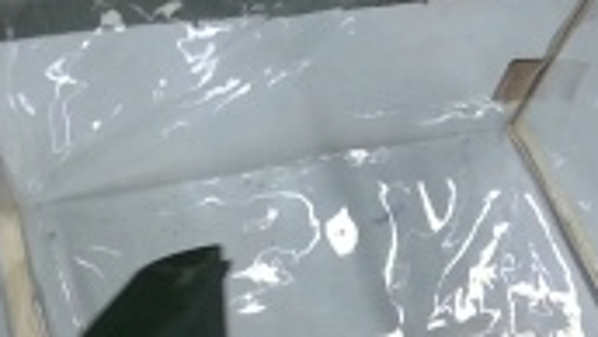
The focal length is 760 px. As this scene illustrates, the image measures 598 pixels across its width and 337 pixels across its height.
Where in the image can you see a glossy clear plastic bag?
[380, 258]

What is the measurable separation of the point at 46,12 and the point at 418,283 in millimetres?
210

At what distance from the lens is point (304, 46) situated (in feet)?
1.26

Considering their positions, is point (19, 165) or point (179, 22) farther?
point (179, 22)

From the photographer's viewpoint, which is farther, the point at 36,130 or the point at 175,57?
the point at 175,57

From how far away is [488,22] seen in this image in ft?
1.36

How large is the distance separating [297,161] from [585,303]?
0.15 m

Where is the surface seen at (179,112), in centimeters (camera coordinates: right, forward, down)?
(-5.3, 35.3, -2.4)

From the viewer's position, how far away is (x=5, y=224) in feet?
1.02

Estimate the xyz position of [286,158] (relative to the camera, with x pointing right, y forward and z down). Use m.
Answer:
(-0.004, 0.349, -0.004)

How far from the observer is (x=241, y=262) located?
1.047 feet

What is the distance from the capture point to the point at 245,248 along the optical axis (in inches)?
12.71

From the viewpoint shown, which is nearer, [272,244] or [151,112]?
[272,244]

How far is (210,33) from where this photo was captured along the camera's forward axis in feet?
1.24

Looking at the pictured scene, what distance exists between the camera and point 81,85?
35.2cm

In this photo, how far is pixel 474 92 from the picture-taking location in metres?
0.39

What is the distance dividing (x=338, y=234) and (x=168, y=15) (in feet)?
0.45

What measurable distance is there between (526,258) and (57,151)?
0.21 m
